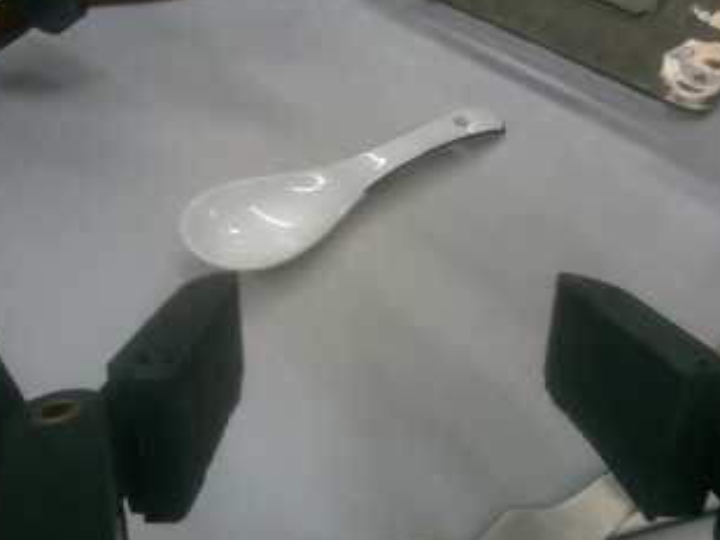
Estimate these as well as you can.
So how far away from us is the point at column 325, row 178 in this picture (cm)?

19.6 cm

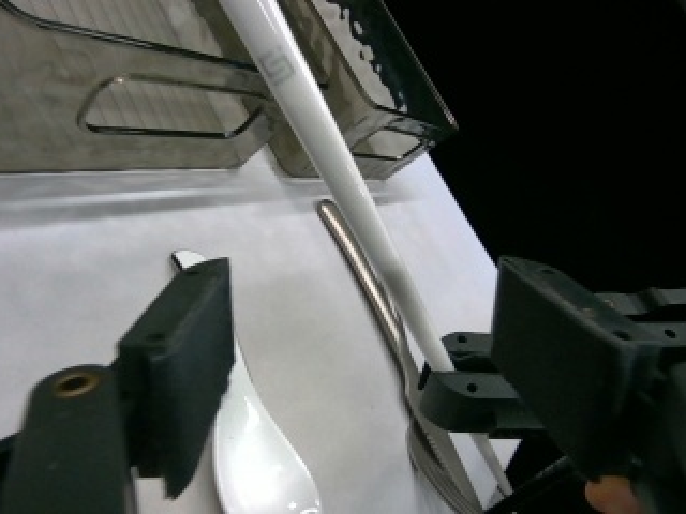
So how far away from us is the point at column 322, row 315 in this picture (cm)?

27.0 cm

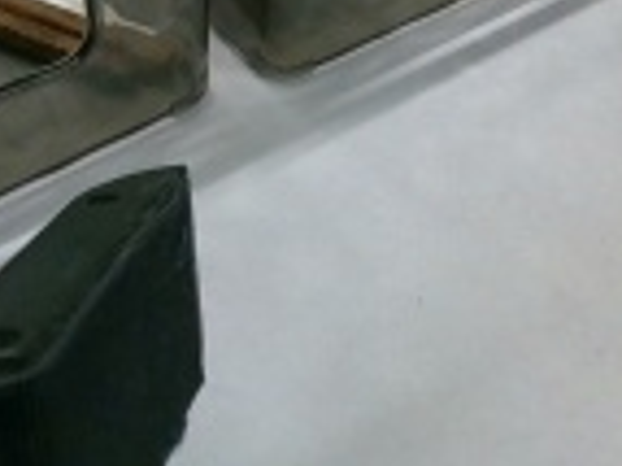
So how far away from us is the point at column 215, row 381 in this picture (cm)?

20.0 cm

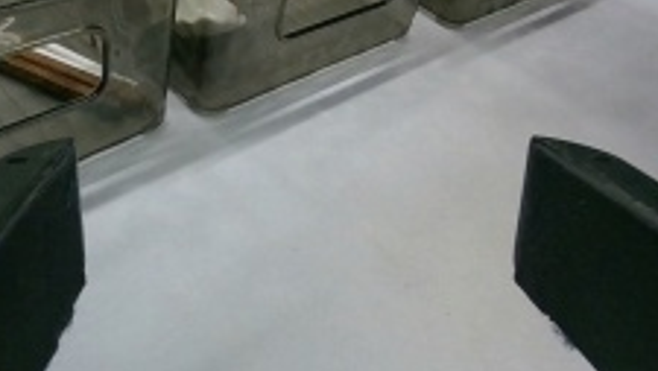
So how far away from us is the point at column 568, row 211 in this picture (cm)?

9.2 cm

